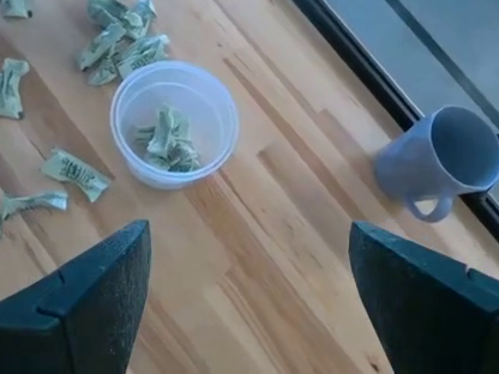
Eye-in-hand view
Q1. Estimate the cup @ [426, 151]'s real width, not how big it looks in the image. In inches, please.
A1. 3 in

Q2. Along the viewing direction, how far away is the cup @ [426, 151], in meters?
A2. 0.37 m

